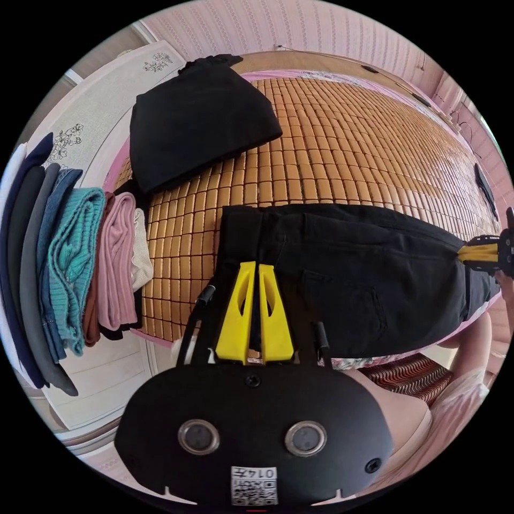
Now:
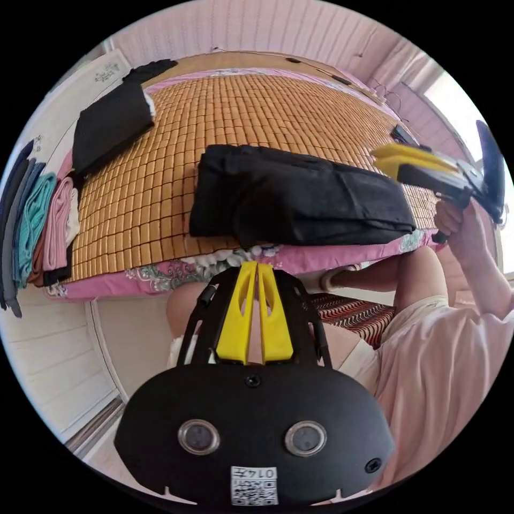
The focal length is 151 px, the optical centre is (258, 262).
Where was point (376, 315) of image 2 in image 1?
[438, 380]
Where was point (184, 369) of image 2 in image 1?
on the gripper
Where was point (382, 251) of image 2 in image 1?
[462, 327]
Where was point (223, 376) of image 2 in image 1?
on the gripper
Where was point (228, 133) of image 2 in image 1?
[376, 180]
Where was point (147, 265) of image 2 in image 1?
hidden
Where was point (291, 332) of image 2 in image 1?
on the gripper
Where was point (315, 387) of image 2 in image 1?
on the gripper
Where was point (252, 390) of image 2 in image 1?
on the gripper
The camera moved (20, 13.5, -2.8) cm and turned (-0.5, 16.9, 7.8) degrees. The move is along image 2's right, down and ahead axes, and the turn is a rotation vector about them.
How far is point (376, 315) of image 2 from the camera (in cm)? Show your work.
Same point in image 1: (438, 380)
Lens distortion: too large to triangulate
Depth by eye ≈ 31.8 cm
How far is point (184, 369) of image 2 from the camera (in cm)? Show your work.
Same point in image 1: it moves with the camera, so can't triangulate
Depth by eye ≈ 4.7 cm
